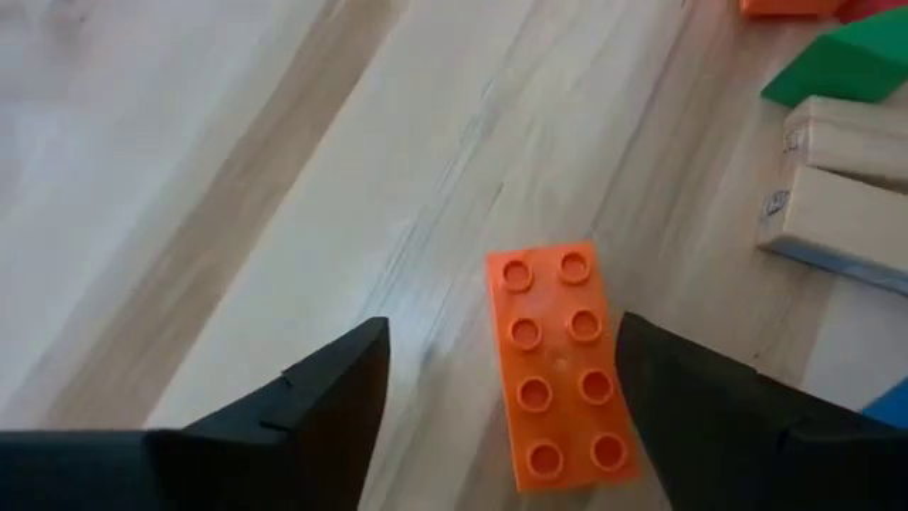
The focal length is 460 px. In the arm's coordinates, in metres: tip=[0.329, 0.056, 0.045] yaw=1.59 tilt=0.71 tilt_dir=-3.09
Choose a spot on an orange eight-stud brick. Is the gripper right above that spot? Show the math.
Orange eight-stud brick: at (556, 364)
Going straight down, the gripper lands at: (497, 350)
Gap right in the image ≈ 0.015 m
Gap up in the image ≈ -0.003 m
Image right, in the arm's axes = (cos(yaw), sin(yaw)) = (cos(1.59), sin(1.59)) = (-0.019, 1.000)
Image up, in the arm's axes = (-sin(yaw), cos(yaw)) = (-1.000, -0.019)
Move = gap right × image right + gap up × image up = 0.015 × (-0.019, 1.000) + (-0.003) × (-1.000, -0.019) = (0.003, 0.015) m
Target = tip + move = (0.329, 0.056) + (0.003, 0.015) = (0.332, 0.071) m
Length of the move = √(0.003² + 0.015²) = 0.015 m
Lined up (within 0.02 m)? 0.015 < 0.02, so yes
